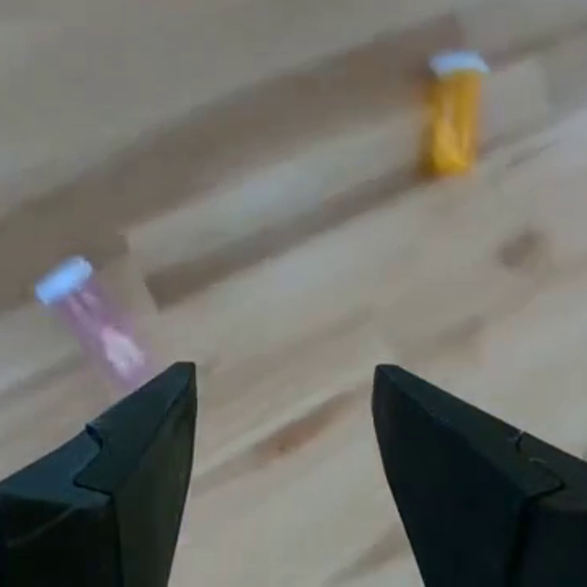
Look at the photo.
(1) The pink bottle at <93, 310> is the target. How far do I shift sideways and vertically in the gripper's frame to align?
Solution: 3.4in left; 1.5in down
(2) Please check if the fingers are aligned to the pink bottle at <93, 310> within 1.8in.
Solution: no
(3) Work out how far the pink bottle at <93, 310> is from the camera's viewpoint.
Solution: approximately 10.1in
